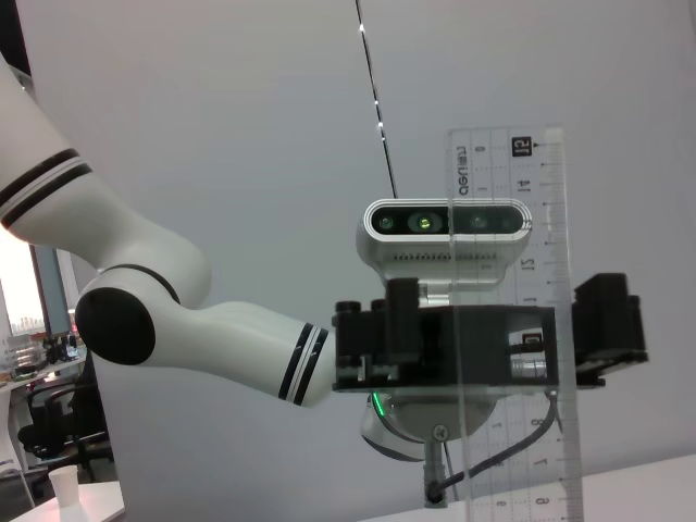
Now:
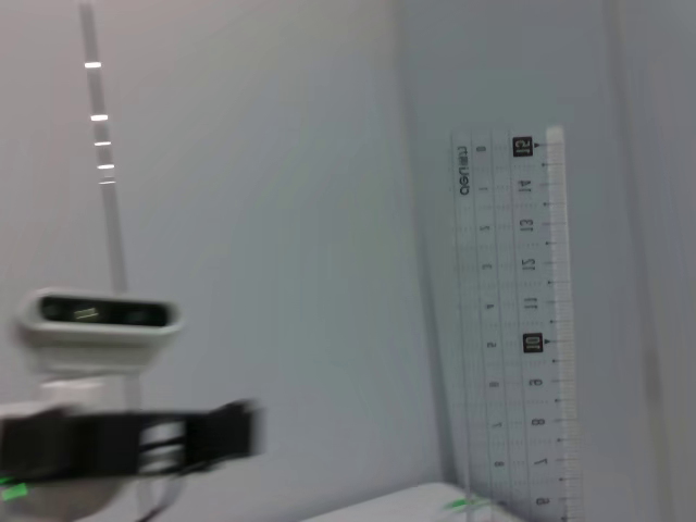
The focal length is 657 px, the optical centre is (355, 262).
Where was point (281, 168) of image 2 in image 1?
[535, 111]
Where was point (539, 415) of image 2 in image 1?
out of view
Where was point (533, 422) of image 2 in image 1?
out of view
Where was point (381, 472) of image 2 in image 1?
[658, 434]
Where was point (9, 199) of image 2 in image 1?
[283, 167]
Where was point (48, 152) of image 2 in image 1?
[313, 121]
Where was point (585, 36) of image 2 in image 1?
out of view
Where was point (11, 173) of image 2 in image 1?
[284, 143]
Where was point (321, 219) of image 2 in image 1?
[581, 162]
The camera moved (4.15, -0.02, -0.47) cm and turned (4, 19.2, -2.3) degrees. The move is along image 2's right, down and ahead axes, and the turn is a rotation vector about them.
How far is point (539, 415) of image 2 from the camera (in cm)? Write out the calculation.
Same point in image 1: out of view, so can't triangulate
Depth ≈ 75.4 cm
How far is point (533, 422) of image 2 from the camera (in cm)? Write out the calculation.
Same point in image 1: out of view, so can't triangulate
Depth ≈ 77.0 cm
